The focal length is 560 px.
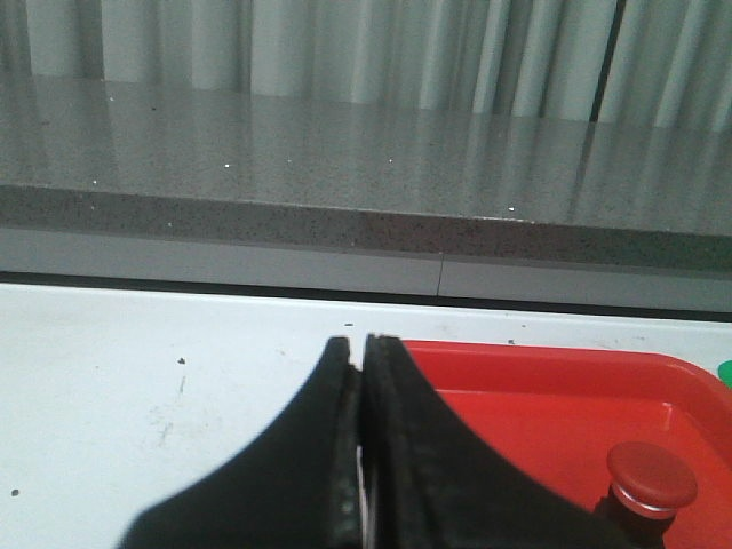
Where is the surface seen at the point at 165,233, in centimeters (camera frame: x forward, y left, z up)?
(52.1, 18.6, 1.4)

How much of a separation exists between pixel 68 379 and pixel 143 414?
0.074m

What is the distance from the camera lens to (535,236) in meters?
0.530

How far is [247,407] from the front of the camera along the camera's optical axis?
39.7cm

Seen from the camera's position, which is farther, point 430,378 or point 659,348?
point 659,348

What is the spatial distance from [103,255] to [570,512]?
0.544 meters

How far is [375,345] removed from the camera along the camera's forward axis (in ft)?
0.376

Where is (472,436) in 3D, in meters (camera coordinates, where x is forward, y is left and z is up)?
(0.080, -0.015, -0.027)

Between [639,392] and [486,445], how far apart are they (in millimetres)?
414

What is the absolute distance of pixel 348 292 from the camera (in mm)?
567

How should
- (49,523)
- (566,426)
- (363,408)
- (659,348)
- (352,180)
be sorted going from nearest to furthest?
1. (363,408)
2. (49,523)
3. (566,426)
4. (659,348)
5. (352,180)

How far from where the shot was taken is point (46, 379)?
40.9 cm

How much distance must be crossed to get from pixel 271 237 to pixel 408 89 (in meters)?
0.706

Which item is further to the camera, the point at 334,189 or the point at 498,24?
the point at 498,24

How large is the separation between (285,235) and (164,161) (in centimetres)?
18.2

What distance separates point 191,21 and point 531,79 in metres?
0.652

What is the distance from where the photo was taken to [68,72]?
1068mm

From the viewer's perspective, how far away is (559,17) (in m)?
1.093

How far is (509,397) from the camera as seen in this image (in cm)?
42.6

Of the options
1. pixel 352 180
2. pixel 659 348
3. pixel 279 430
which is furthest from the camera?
pixel 352 180

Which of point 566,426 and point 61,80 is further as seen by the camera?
point 61,80

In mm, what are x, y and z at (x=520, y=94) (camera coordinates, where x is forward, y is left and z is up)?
(1123, -307, 309)

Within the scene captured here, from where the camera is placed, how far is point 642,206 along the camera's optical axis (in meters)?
0.599
